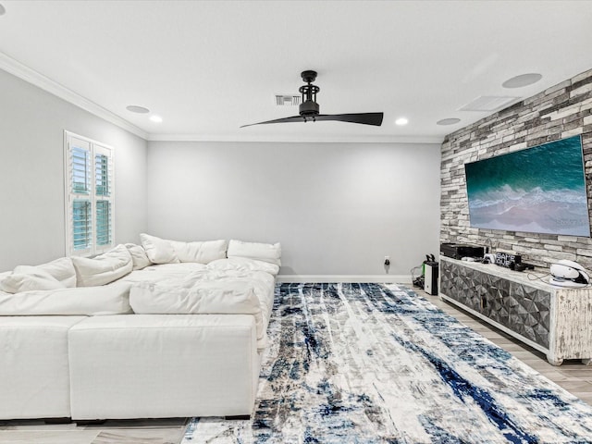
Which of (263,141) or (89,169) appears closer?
(89,169)

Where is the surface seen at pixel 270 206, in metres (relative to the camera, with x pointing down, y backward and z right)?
(-0.26, -5.84, -0.44)

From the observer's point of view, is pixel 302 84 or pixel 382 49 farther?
pixel 302 84

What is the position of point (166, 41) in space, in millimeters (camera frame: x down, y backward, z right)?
(-1356, -2529, -974)

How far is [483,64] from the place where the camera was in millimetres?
2881

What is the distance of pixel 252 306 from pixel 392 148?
459 centimetres

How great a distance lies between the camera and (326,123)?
4848 mm

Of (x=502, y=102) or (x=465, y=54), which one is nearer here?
(x=465, y=54)

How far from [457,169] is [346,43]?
3.54 m

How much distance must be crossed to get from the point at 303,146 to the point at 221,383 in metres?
4.49

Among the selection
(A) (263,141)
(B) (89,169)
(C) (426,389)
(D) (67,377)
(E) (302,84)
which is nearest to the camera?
(D) (67,377)

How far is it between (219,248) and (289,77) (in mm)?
3039

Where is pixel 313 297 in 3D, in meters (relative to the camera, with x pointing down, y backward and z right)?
(1.09, -4.90, 0.25)

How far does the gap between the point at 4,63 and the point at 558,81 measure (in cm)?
497

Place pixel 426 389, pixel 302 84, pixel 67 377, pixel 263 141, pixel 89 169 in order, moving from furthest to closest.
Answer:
pixel 263 141
pixel 89 169
pixel 302 84
pixel 426 389
pixel 67 377

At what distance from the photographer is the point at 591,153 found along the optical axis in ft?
9.53

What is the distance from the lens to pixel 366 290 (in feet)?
17.3

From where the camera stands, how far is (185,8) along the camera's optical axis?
6.95ft

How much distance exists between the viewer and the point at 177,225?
19.1 feet

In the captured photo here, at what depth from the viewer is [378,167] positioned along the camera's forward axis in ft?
19.2

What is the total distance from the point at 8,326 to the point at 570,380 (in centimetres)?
380

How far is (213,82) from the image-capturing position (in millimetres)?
3367

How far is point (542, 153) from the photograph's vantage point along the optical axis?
3.33 meters
